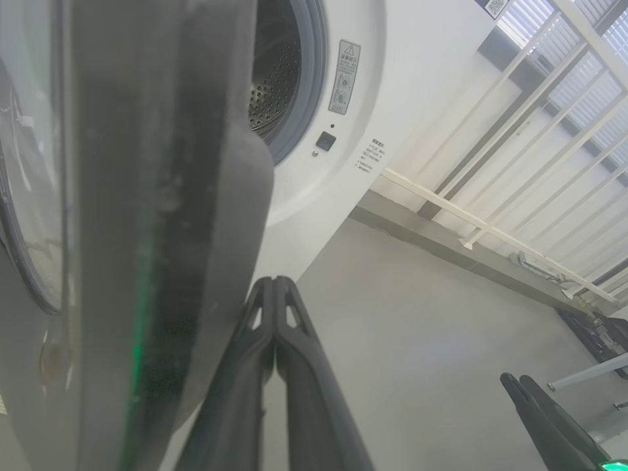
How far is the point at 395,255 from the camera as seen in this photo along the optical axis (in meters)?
1.459

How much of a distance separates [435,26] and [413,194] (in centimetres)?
137.0

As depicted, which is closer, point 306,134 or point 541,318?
point 306,134

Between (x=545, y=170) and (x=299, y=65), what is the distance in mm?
1639

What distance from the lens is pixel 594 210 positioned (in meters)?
1.815

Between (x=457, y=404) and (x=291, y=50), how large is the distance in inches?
38.35

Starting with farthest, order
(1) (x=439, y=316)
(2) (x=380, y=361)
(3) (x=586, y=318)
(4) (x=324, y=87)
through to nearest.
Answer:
(3) (x=586, y=318), (1) (x=439, y=316), (2) (x=380, y=361), (4) (x=324, y=87)

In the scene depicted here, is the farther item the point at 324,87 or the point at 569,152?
the point at 569,152

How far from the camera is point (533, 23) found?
118.3 cm

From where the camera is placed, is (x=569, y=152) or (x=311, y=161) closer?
(x=311, y=161)

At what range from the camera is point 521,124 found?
1.430m

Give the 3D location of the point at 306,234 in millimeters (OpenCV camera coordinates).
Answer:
(-13, -1, 511)

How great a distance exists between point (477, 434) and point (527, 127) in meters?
1.221

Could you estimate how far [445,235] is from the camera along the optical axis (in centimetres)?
174.9

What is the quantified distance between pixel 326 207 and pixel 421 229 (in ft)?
4.086

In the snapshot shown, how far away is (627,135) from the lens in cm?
153.4

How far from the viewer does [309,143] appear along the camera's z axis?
17.01 inches

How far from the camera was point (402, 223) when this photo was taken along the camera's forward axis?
5.183 feet

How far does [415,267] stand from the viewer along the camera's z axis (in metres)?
1.479

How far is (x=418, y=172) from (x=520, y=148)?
45.4 cm

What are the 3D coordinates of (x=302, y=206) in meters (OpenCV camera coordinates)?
(-0.018, -0.042, 0.481)

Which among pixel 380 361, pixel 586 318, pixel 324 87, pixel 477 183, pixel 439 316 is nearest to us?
pixel 324 87

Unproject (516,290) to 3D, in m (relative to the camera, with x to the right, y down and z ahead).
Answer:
(1.117, 0.307, 1.912)
